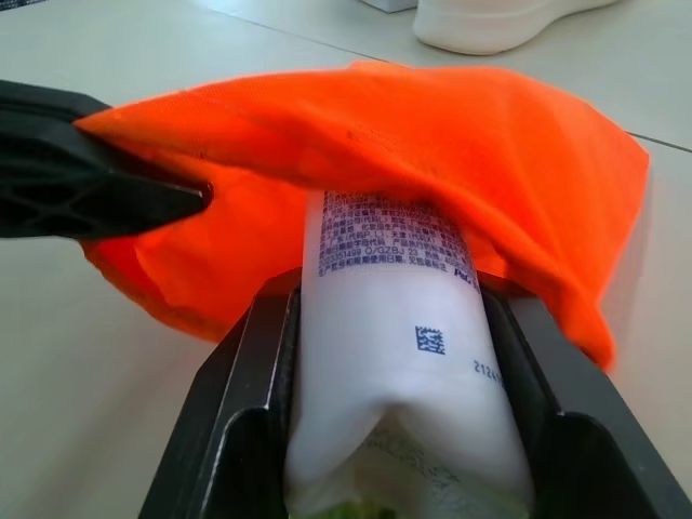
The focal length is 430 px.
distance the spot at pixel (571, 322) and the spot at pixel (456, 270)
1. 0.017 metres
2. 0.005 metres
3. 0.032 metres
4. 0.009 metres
3
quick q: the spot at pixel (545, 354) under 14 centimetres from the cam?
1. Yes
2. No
1
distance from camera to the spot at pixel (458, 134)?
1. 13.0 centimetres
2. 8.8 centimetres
2
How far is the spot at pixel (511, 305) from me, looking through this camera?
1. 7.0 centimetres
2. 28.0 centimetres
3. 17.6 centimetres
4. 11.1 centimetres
1
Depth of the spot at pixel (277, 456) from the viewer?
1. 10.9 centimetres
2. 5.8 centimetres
2
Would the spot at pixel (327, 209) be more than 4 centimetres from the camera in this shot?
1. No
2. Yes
2
